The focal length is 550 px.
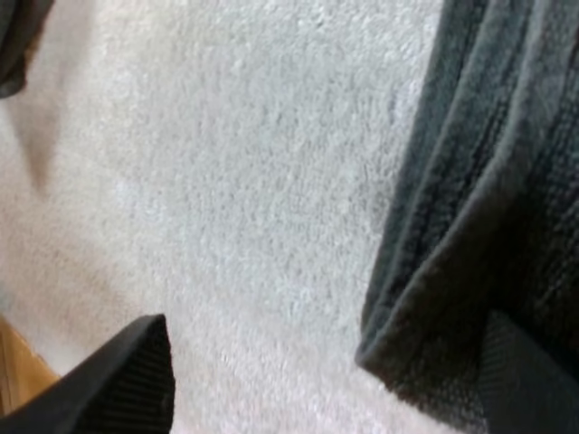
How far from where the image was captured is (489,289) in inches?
4.68

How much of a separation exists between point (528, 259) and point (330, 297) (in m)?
0.081

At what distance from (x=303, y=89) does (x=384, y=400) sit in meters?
0.102

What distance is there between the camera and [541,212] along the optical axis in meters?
0.112

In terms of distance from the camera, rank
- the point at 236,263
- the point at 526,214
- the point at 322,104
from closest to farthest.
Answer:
1. the point at 526,214
2. the point at 322,104
3. the point at 236,263

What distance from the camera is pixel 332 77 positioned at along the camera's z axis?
16.7 centimetres

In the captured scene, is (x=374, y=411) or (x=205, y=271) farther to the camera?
(x=205, y=271)

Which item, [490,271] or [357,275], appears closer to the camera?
[490,271]

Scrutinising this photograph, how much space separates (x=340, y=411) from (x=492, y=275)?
0.096 metres

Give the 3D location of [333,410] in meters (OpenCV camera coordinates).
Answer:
(0.013, 0.065, 0.194)

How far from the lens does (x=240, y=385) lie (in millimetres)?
230

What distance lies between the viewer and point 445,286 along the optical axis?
118 millimetres

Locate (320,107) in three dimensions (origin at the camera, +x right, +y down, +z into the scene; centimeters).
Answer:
(0.8, -3.7, 17.2)

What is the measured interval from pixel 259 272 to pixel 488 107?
4.48 inches

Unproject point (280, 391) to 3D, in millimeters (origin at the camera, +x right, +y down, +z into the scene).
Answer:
(-6, 64, 212)

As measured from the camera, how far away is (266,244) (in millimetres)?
202

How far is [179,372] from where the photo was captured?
26.1 cm

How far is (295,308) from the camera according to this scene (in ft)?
0.648

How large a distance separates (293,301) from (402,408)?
52mm

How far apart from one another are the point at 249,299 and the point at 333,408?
0.051 metres

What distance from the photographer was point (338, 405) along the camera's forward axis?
0.630 ft

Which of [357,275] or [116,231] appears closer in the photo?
[357,275]

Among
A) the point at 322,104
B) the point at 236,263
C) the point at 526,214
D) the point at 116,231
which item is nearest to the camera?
the point at 526,214
